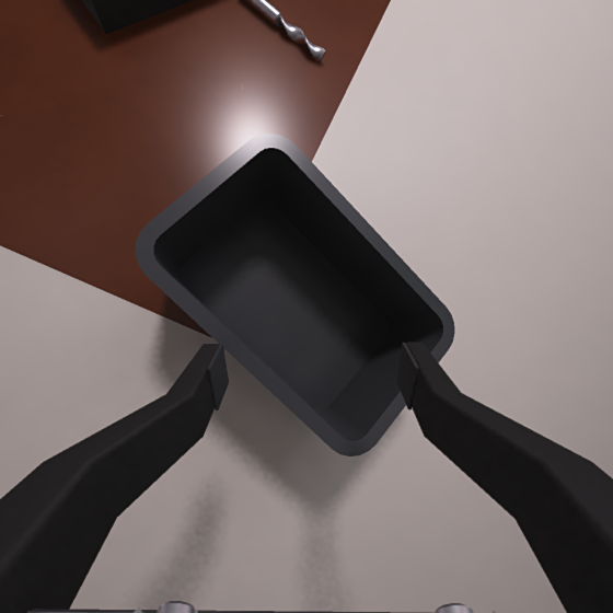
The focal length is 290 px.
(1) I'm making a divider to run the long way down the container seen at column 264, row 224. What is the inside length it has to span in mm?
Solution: 152 mm
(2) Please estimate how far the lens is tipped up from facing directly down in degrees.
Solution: 14 deg
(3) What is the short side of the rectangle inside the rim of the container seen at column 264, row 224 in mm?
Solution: 92 mm
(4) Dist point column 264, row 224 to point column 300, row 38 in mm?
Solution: 167 mm
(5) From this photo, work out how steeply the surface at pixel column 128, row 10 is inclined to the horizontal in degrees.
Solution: 90 deg
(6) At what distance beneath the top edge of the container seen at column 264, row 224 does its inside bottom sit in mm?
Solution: 66 mm
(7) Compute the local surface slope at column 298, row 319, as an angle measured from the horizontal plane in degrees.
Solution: 0 deg
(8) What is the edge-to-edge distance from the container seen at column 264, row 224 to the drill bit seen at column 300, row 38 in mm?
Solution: 131 mm
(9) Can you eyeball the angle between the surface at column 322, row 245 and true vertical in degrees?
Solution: 1 deg
